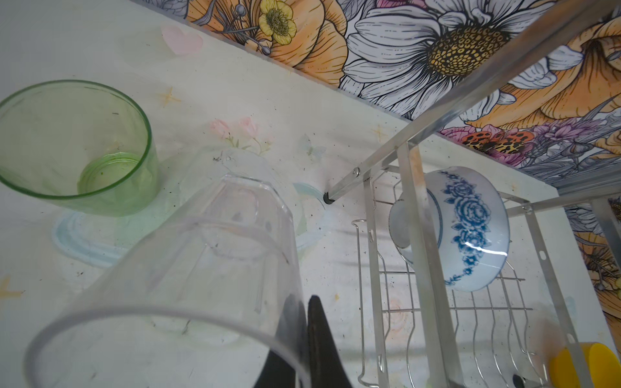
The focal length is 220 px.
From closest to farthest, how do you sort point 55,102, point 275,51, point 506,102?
point 55,102
point 275,51
point 506,102

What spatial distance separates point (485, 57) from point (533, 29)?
311 millimetres

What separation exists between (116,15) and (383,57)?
1.246 feet

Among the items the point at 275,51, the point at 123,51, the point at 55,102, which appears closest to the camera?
the point at 55,102

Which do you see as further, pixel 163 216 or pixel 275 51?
pixel 275 51

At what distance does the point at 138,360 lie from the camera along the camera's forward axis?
18.4 cm

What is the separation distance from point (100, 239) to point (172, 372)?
13.0 centimetres

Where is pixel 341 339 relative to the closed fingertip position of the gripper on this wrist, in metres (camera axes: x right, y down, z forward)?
(0.045, 0.113, 0.156)

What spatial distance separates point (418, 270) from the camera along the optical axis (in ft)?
0.465

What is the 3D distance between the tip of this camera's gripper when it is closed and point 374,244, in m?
0.136

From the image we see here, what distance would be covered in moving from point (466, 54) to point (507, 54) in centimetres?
29.3

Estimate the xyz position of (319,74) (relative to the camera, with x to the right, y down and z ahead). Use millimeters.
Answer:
(31, -192, 399)

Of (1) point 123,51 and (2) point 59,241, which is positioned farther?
(1) point 123,51

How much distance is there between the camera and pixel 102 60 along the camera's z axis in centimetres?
25.5

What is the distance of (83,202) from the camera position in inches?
5.52

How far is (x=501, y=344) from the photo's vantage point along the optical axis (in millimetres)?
335

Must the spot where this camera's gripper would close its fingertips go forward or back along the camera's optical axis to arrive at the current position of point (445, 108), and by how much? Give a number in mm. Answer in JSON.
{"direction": "forward", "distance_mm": 54}

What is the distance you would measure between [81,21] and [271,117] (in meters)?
0.245

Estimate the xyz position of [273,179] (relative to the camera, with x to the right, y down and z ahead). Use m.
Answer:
(-0.039, -0.009, 0.285)

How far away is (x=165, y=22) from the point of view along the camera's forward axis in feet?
0.999

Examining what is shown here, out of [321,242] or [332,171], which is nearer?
[321,242]

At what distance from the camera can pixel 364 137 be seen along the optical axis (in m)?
0.375

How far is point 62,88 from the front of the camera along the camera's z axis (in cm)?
14.9

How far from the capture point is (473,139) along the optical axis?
1.651 feet

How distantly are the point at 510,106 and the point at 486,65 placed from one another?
1.365ft

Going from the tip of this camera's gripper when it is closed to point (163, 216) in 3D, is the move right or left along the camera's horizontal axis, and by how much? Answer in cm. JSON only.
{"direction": "left", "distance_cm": 14.3}

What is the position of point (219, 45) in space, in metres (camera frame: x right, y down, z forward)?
(-0.124, -0.197, 0.325)
